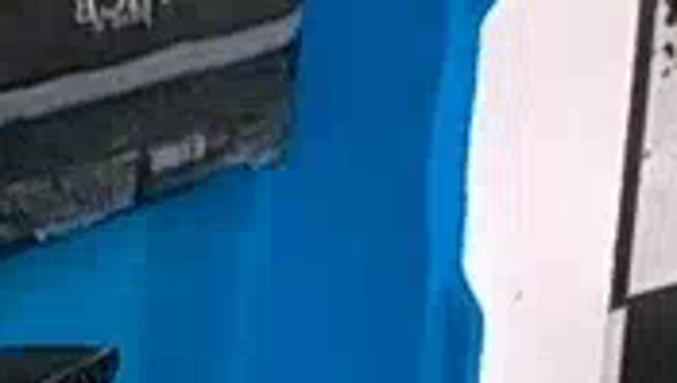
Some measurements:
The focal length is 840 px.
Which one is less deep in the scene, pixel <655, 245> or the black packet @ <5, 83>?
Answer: The black packet @ <5, 83>
